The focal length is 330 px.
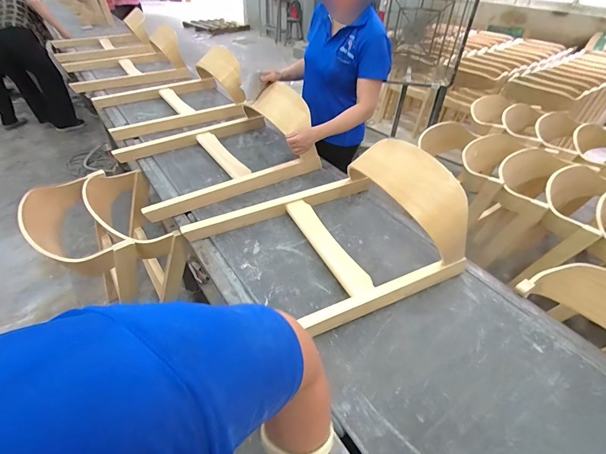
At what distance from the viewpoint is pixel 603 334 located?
5.101 feet

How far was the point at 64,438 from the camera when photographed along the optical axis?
0.130m

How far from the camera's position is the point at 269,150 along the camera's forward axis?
155.6 cm

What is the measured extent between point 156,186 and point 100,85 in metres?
1.471

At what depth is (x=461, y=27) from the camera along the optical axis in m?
2.249

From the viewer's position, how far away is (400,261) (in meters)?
1.021

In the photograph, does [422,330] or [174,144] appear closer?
[422,330]

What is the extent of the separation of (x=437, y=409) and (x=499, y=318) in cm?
33.3

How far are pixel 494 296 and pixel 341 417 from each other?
569 mm

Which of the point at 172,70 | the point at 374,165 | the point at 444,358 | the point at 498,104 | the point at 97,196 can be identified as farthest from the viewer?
the point at 172,70

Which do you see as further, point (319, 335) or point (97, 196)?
point (97, 196)

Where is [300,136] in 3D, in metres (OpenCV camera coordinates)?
(-0.011, -0.353, 1.283)

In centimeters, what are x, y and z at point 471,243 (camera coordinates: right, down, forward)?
(111.8, 11.2, 218.1)

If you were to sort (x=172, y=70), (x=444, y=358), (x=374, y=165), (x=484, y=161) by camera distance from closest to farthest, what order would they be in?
1. (x=444, y=358)
2. (x=374, y=165)
3. (x=484, y=161)
4. (x=172, y=70)

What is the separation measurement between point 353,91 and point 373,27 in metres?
0.223

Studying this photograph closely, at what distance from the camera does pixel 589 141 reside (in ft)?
5.917

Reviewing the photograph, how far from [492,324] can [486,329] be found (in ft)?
0.090

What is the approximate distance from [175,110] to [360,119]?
4.272 ft

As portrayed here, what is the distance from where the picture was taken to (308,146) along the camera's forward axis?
1.332 m

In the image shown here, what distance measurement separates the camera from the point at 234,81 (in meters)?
1.981

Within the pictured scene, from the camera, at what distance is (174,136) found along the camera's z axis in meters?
1.604

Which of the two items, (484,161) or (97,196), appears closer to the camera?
(97,196)

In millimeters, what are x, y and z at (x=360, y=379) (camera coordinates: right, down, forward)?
(131, 349, 750)
